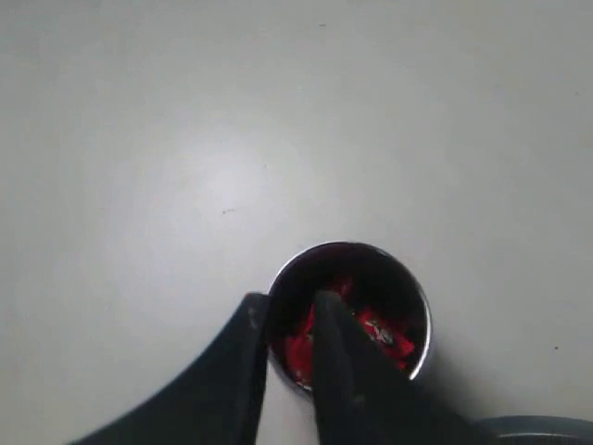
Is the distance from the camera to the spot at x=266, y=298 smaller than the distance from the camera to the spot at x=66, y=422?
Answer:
Yes.
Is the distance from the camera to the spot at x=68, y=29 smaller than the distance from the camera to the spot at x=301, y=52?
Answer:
No.
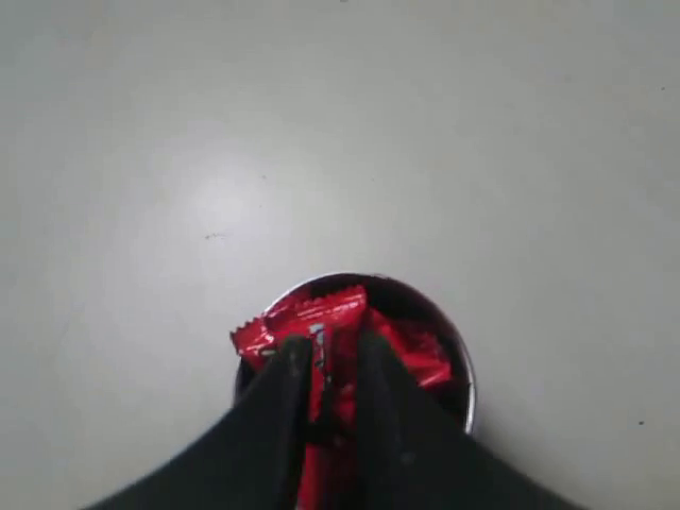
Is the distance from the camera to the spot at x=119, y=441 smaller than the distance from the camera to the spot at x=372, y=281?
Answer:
No.
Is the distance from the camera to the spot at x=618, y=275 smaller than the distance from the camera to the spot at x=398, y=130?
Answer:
Yes.
